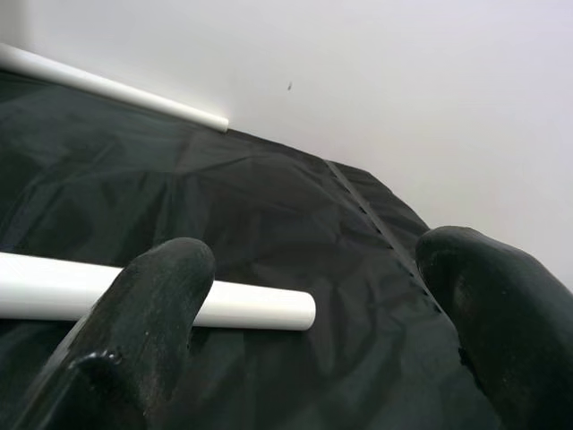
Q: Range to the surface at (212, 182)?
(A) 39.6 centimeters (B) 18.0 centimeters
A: A
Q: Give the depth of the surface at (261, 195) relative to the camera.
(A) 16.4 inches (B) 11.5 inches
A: A
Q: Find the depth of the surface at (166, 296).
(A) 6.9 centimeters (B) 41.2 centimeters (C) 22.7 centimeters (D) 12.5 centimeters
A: A
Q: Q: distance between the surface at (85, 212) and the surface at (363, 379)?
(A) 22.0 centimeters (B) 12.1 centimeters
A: A
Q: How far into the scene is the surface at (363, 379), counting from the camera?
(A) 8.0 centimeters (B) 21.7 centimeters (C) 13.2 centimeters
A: B
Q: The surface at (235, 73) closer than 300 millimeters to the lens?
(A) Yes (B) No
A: B
